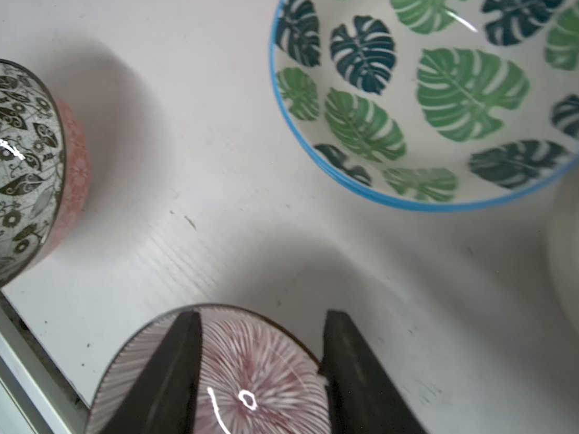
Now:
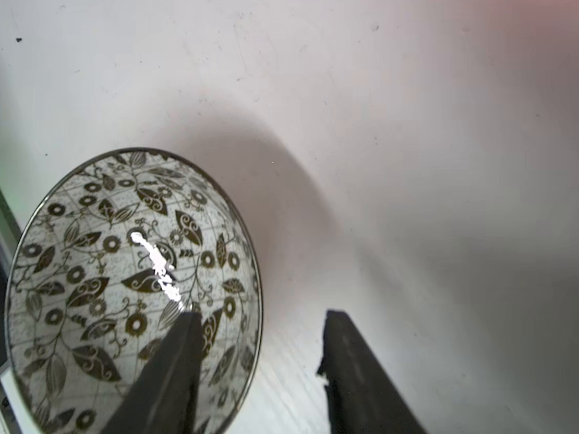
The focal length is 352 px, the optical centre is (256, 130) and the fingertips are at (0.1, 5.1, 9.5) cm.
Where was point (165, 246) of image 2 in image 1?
[30, 156]
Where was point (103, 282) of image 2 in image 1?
out of view
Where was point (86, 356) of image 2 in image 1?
out of view
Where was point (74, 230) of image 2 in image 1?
out of view
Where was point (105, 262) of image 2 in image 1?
out of view
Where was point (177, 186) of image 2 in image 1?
[24, 98]
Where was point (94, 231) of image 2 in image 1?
out of view
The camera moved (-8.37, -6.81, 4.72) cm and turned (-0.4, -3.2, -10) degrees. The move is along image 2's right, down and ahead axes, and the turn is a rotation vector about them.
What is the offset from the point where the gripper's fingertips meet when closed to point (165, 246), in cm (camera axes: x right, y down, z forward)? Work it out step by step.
Match in image 1: (30, 156)
Lens distortion: small
Without the rotation = (30, 156) rotated by (0.4, 3.2, 10) degrees = (56, 116)
Disparity in y = 116 − 246 = -130 px
Pixels from centre = 116 − 130 = -14 px
Depth = (focal length × move down − pixels from centre × move ahead) / disparity = (352 × (-6.81) − (-14) × 4.72) / (-130) = (-2397.12 − (-66.08)) / (-130) = -2331.04 / (-130) = 17.9 cm
Right of the camera ≈ -4.7 cm
Down from the camera ≈ 5.5 cm
Offset = (right, down, depth) − fingertips = (-4.7, 5.5, 17.9) − (0.1, 5.1, 9.5) = (-4.8, 0.4, 8.4) cm
Would closing now pinch that exact spot? no
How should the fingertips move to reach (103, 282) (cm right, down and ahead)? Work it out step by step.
Match in image 1: out of view, so can't triangulate
Depth ≈ 18.1 cm
Right of the camera ≈ -7.9 cm
Down from the camera ≈ 7.3 cm
Offset = (right, down, depth) − fingertips = (-7.9, 7.3, 18.1) − (0.1, 5.1, 9.5) = (-8.0, 2.2, 8.6) cm
Would closing now pinch that exact spot? no
